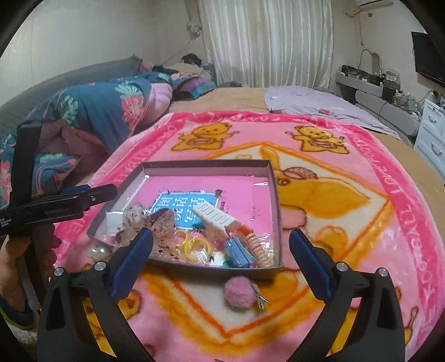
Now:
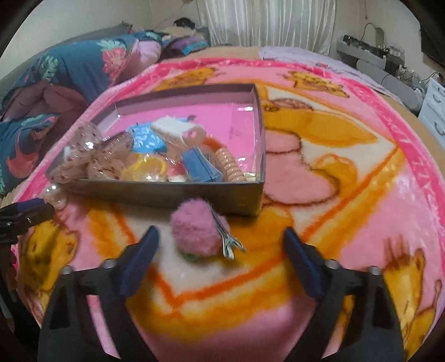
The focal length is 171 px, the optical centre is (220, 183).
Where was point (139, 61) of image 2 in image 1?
[154, 107]
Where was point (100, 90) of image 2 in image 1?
[120, 138]
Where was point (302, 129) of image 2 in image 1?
[308, 203]
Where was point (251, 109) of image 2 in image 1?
[267, 184]
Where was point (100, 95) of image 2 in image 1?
[121, 145]
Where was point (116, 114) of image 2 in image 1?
[143, 175]
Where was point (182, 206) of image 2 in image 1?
[232, 281]
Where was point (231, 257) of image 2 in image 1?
[263, 308]
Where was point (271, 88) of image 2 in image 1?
[281, 154]
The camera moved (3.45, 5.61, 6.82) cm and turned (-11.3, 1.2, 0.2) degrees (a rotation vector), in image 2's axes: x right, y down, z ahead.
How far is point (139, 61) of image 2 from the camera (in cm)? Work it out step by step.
In image 1: (154, 107)
Lens distortion: too large to triangulate
Depth ≈ 55.8 cm
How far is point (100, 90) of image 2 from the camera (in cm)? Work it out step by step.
In image 1: (120, 138)
Lens distortion: too large to triangulate
Depth ≈ 39.0 cm
